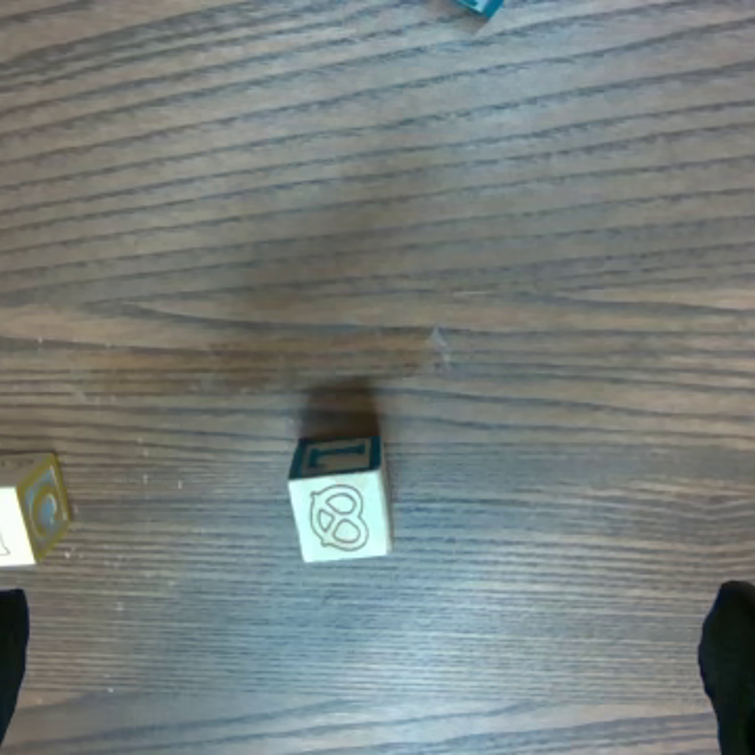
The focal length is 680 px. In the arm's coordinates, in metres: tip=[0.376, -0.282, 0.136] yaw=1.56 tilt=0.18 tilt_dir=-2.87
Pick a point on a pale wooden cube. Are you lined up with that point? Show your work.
Pale wooden cube: at (338, 470)
Where the gripper would land: (356, 361)
Offset right in the image ~ -0.005 m
Offset up in the image ~ -0.028 m
Image right, in the arm's axes = (cos(yaw), sin(yaw)) = (cos(1.56), sin(1.56)) = (0.011, 1.000)
Image up, in the arm's axes = (-sin(yaw), cos(yaw)) = (-1.000, 0.011)
Move = offset right * image right + offset up * image up = -0.005 * (0.011, 1.000) + (-0.028) * (-1.000, 0.011) = (0.028, -0.005) m
Target = tip + move = (0.376, -0.282) + (0.028, -0.005) = (0.404, -0.287) m
Distance to move = sqrt(0.028**2 + (-0.005)**2) = 0.028 m
Lined up (within 0.02 m)? 0.028 >= 0.02, so no
